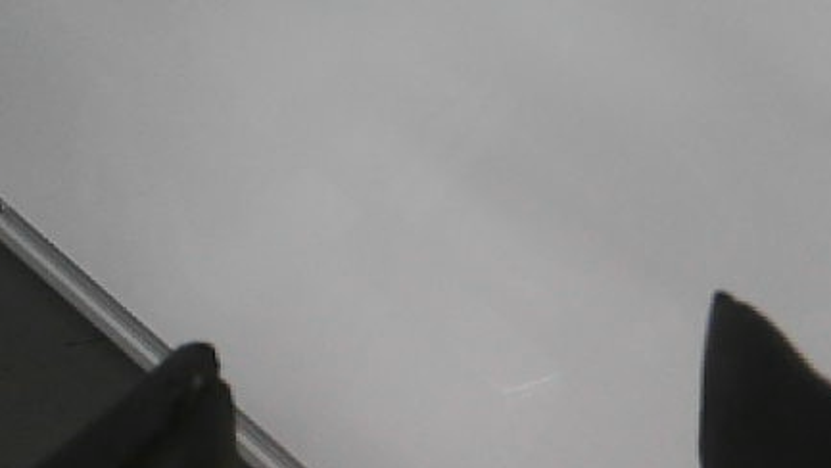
How much lateral travel brings the tool tip in line with the whiteboard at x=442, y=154 in centimeters? Positive means right.
-0.9

How far forward, along the gripper's axis, is the whiteboard from the tips of the jaws in centimeters?
23.5

